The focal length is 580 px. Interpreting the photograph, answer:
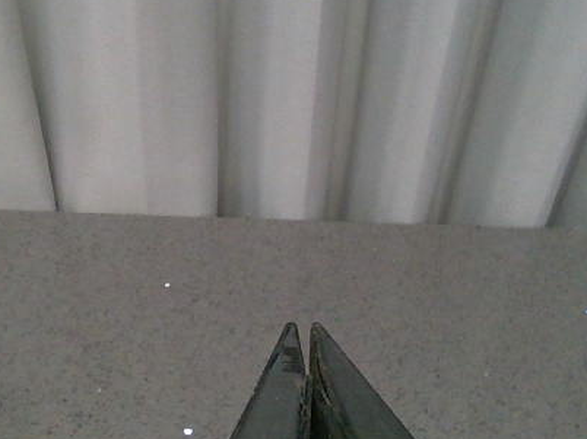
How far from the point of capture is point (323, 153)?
61.5 cm

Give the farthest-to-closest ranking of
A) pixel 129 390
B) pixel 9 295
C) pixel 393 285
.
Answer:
pixel 393 285
pixel 9 295
pixel 129 390

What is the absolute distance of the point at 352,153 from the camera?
25.33 inches

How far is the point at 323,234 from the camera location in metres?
0.61

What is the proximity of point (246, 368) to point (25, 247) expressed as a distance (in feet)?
0.86

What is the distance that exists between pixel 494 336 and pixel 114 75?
0.41m

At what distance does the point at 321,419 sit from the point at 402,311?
45.3 centimetres

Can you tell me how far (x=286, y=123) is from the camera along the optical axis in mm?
585

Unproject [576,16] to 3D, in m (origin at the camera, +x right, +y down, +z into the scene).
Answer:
(0.256, -0.185, 0.546)

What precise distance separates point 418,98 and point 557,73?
0.13 m

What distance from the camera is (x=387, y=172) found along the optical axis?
64.1cm

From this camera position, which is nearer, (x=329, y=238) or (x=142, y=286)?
(x=142, y=286)

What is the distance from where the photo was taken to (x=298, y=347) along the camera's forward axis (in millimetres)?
96

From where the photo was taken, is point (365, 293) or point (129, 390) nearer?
point (129, 390)

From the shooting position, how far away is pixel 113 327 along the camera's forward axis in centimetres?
47.5

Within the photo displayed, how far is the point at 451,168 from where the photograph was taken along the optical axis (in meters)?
0.66

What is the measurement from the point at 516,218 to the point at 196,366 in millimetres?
412

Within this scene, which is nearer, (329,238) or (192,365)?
(192,365)

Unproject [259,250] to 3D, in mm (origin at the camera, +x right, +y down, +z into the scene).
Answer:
(-35, 30, 581)

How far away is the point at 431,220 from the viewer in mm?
688

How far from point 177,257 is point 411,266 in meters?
0.23

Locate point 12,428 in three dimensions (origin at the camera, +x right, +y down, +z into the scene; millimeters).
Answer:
(-194, 145, 387)

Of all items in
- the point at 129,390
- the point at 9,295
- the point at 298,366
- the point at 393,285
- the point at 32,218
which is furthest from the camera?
the point at 32,218
